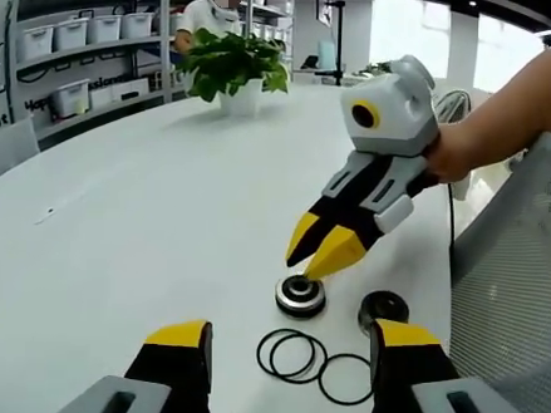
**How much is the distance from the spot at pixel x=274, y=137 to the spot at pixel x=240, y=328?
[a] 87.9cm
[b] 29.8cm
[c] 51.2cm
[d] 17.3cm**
[c]

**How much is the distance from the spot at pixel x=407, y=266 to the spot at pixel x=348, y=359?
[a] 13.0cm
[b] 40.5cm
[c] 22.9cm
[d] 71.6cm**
[a]

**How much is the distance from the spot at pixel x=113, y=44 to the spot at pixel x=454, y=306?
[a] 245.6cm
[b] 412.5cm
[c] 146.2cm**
[a]

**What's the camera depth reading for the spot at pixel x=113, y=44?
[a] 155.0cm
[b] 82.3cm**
[a]

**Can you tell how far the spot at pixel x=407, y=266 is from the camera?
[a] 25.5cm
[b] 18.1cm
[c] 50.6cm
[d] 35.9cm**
[a]

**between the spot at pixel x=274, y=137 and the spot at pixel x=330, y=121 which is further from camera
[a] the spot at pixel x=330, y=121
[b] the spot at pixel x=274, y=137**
[a]

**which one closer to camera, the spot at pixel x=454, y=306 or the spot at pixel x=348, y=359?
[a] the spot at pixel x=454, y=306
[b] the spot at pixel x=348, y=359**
[b]

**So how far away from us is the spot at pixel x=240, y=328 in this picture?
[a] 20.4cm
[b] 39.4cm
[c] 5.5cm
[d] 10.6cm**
[a]

